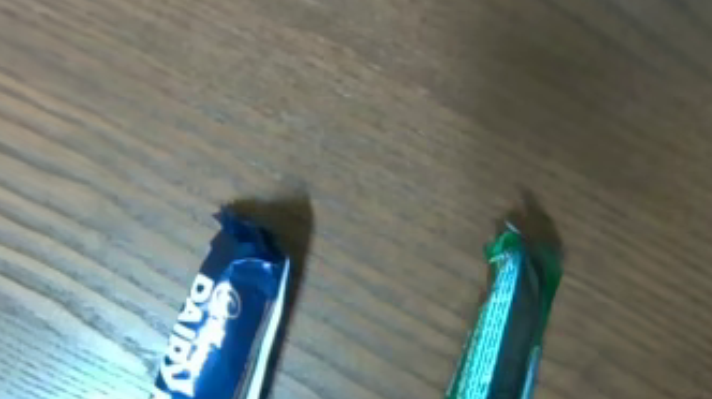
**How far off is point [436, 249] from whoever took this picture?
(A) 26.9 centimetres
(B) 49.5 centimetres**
A

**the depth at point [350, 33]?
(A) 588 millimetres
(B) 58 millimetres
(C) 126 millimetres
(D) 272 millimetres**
D

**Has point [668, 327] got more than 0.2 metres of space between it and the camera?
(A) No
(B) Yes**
B

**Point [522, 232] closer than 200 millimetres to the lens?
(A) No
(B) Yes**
A

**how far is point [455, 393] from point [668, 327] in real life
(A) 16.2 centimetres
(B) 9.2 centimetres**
B

